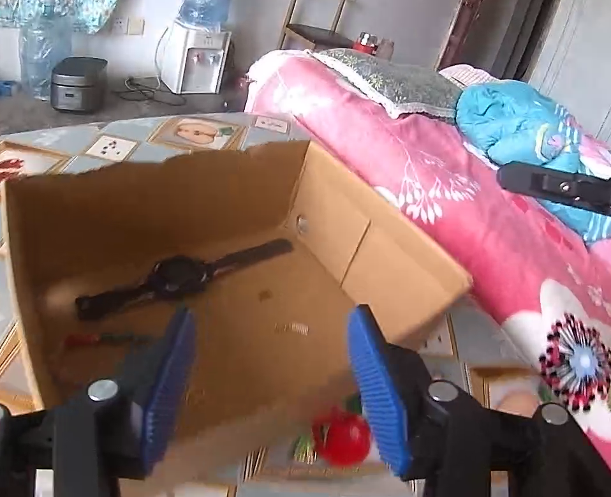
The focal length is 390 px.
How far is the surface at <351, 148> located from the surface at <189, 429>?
around 0.556 m
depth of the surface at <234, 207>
around 0.388 m
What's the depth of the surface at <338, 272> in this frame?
around 0.409 m
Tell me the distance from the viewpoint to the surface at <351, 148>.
around 0.683 m
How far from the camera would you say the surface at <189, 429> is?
around 0.250 m
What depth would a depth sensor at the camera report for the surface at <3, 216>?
around 0.192 m
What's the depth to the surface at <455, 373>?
around 0.361 m
